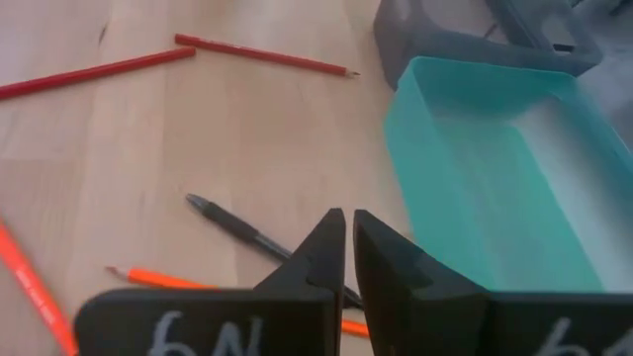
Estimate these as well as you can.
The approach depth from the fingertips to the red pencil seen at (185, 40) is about 21.4 cm.
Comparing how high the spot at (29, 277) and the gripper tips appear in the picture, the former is lower.
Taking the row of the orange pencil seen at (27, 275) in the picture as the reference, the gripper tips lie above it.
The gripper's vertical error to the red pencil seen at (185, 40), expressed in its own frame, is 6.9 cm up.
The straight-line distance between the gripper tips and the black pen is 12.7 cm.
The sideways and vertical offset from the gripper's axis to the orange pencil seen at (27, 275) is 16.9 cm left and 5.7 cm down.
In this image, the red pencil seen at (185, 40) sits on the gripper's left.
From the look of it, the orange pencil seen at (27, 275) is 17.4 cm from the camera.
